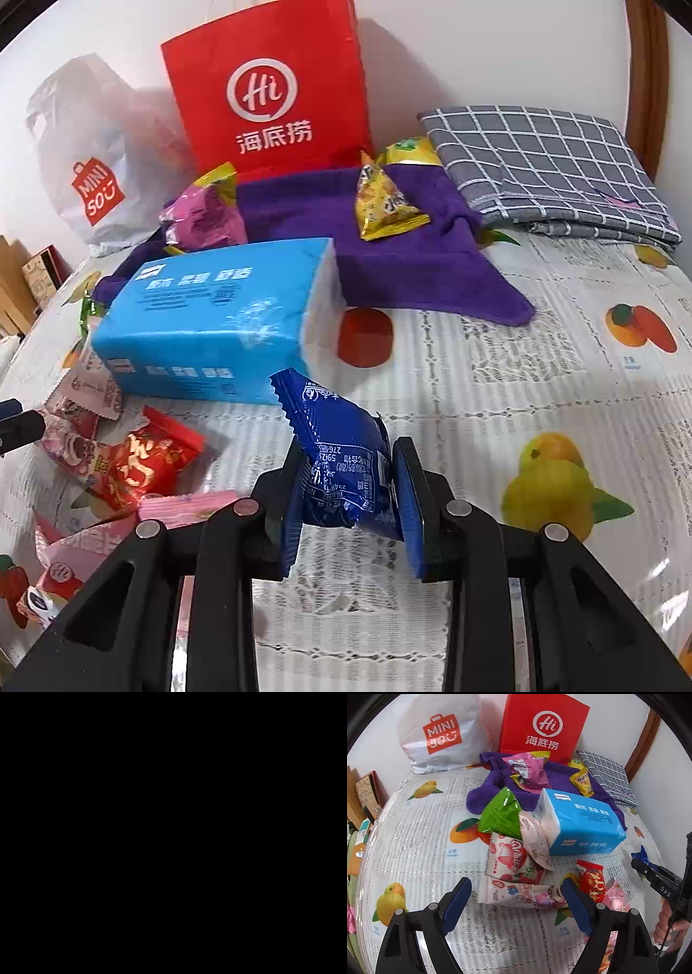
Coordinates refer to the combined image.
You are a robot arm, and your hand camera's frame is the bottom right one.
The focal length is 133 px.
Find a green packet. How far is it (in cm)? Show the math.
Pixel: (501, 814)
Endpoints: (499, 834), (509, 789)
Size in the image = √((509 - 499)² + (834 - 789)²) = 46 px
Physical size ≈ 6.1 cm
Distance = focal length · physical size / size in the image = 133 · 6.1 / 46 = 17.6 cm
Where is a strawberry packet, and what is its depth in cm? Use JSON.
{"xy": [510, 859], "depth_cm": 15.4}
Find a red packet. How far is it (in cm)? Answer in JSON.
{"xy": [594, 880], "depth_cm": 15.3}
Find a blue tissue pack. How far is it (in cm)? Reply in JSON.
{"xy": [582, 821], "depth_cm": 15.9}
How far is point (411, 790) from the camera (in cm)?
21.8
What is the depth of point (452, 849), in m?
0.164
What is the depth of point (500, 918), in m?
0.128
